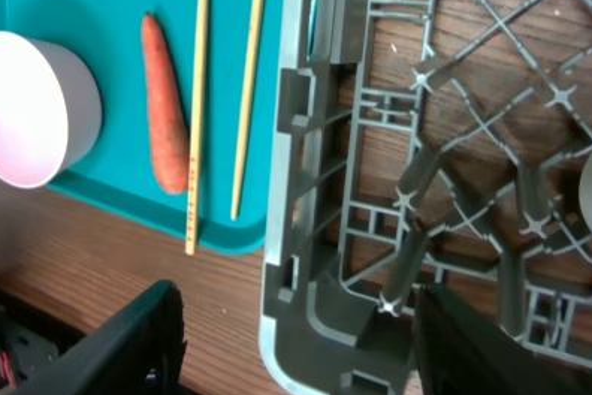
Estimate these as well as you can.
Input: If someone wants to set a spoon beside the carrot on the same side as the gripper, which side, left or right, in the camera's view should they use? Format: JSON
Output: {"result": "right"}
Input: Viewing the camera frame through a mirror by mistake, on which side of the gripper would the carrot seem to be, left or right? Format: JSON
Output: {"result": "right"}
